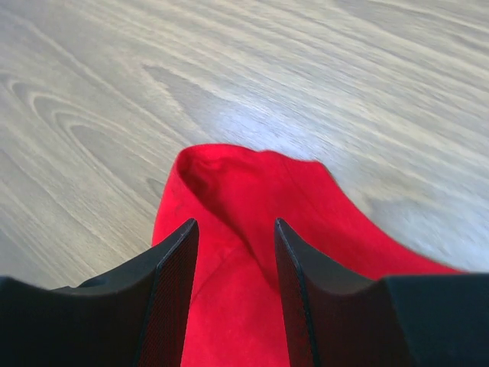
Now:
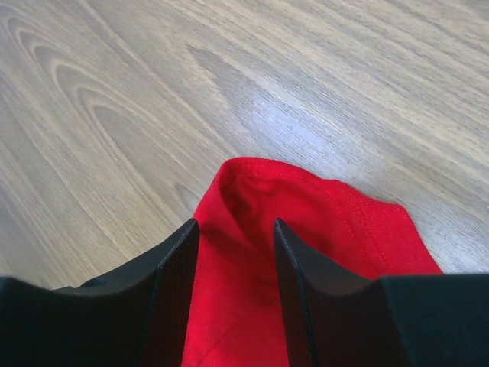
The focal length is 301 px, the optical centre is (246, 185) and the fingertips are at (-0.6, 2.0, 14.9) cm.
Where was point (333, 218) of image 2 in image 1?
[269, 180]
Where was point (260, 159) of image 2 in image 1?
[209, 144]
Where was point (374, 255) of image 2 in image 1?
[303, 202]
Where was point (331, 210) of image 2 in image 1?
[266, 173]
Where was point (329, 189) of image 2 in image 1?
[263, 159]
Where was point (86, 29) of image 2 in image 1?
[57, 63]
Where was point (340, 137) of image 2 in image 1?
[268, 117]
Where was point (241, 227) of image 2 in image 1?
[203, 202]
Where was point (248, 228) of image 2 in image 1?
[208, 202]
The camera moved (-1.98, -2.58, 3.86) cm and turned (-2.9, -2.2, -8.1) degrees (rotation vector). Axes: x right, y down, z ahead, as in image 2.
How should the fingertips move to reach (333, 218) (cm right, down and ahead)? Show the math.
Same point in image 1: (269, 180)
Lens distortion: small
Without the rotation = (269, 180) rotated by (2.9, 2.2, 8.1) degrees = (282, 169)
Shift in x = 282 − 333 = -51 px
Pixels from centre = 282 − 246 = 36 px
Depth = (focal length × move right − pixels from centre × move ahead) / shift = (301 × (-1.98) − 36 × 3.86) / (-51) = (-595.98 − 138.96) / (-51) = -734.94 / (-51) = 14.4 cm
Right of the camera = (x − centre x) × depth / focal length = (333 − 246) × 14.4 / 301 = 4.2 cm
Down from the camera = (y − centre y) × depth / focal length = (218 − 185) × 14.4 / 301 = 1.6 cm
Offset = (right, down, depth) − fingertips = (4.2, 1.6, 14.4) − (-0.6, 2.0, 14.9) = (4.8, -0.4, -0.5) cm
If I closed now, would that point be between the fingertips? maybe
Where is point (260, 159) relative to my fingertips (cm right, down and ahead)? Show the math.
Same point in image 1: (209, 144)
Lens distortion: small
Without the rotation = (209, 144) rotated by (2.9, 2.2, 8.1) degrees = (228, 125)
Shift in y = 125 − 159 = -34 px
Pixels from centre = 125 − 185 = -60 px
Depth = (focal length × move down − pixels from centre × move ahead) / shift = (301 × (-2.58) − (-60) × 3.86) / (-34) = (-776.58 − (-231.6)) / (-34) = -544.98 / (-34) = 16.0 cm
Right of the camera = (x − centre x) × depth / focal length = (260 − 246) × 16.0 / 301 = 0.7 cm
Down from the camera = (y − centre y) × depth / focal length = (159 − 185) × 16.0 / 301 = -1.4 cm
Offset = (right, down, depth) − fingertips = (0.7, -1.4, 16.0) − (-0.6, 2.0, 14.9) = (1.3, -3.4, 1.1) cm
If I closed now, would that point be between the fingertips? no
